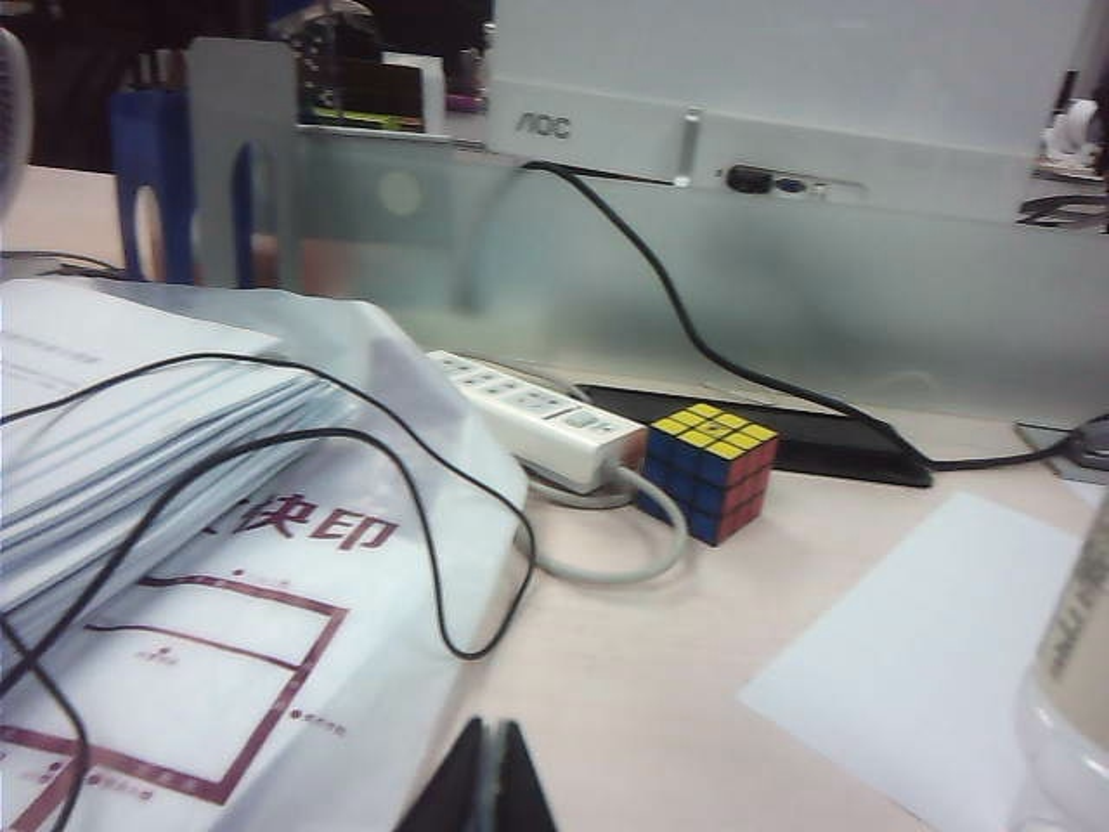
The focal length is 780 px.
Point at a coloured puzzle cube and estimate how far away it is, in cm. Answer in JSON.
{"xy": [714, 470], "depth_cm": 44.1}
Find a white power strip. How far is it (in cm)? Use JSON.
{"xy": [529, 413], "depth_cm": 49.5}
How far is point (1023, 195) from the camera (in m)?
0.726
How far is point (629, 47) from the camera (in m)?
0.764
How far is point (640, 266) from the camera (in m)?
0.652
